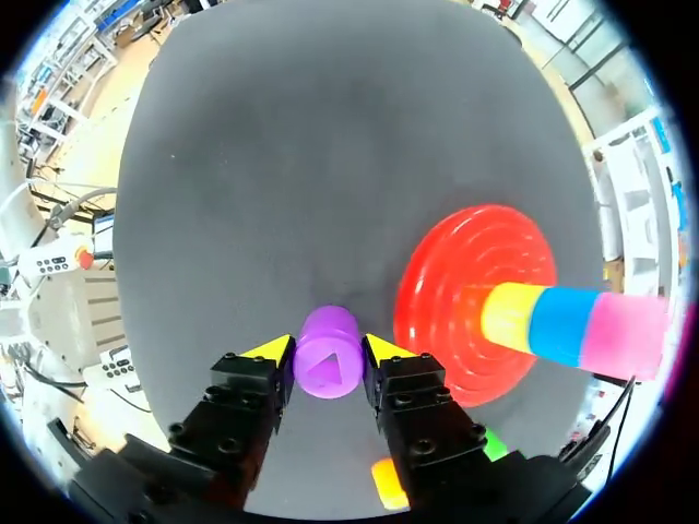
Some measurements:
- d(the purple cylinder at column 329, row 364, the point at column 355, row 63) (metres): 0.248
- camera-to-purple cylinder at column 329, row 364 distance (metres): 0.083
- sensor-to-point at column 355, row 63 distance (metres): 0.169
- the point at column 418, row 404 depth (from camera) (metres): 0.062
